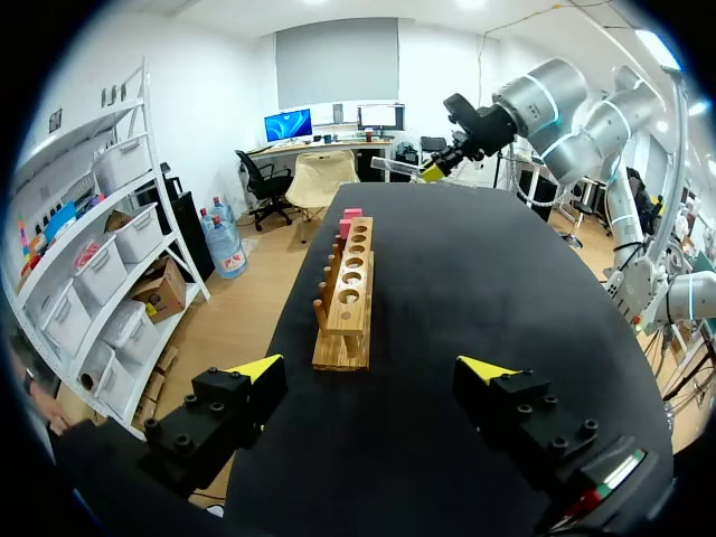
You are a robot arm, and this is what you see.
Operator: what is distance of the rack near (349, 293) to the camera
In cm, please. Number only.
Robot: 26.0
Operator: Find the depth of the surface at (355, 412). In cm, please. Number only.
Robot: 22.6
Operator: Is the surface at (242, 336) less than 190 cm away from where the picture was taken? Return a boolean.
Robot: True
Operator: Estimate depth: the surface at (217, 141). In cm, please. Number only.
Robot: 176.8
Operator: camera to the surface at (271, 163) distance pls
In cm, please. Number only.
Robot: 222.9
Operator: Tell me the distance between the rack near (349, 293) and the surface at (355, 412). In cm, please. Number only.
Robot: 13.4
